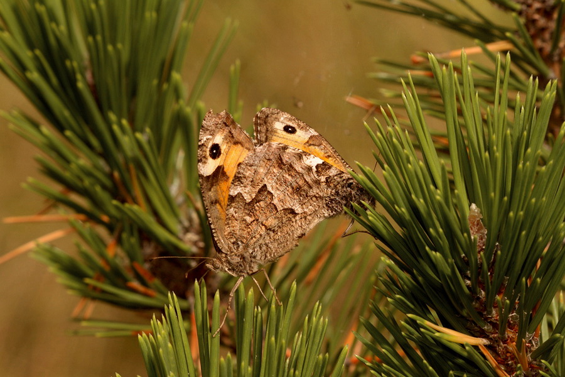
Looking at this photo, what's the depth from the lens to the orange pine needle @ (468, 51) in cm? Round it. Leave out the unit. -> 18
